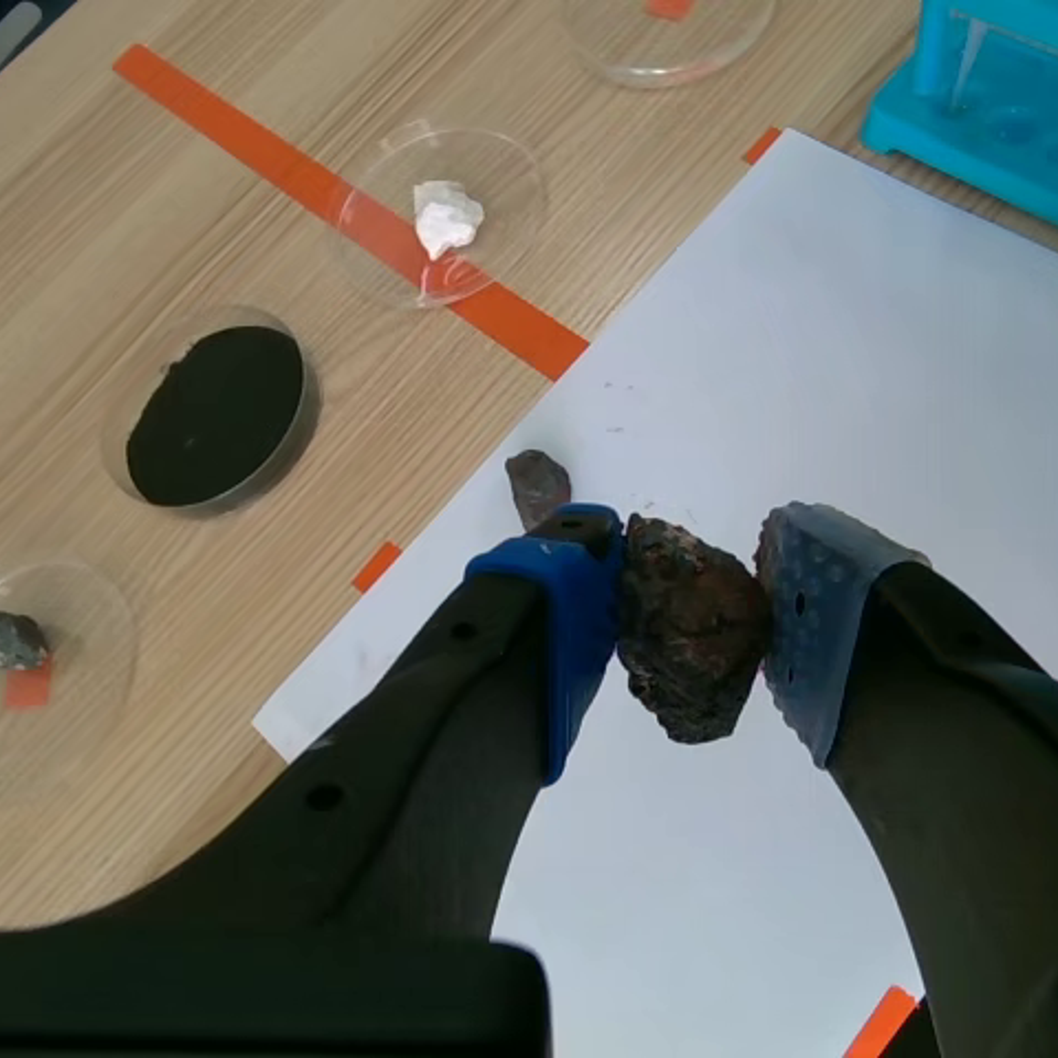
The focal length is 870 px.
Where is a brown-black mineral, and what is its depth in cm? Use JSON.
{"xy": [693, 635], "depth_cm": 13.9}
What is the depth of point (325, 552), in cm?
31.2
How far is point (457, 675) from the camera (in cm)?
9.3
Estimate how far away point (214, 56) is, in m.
0.424
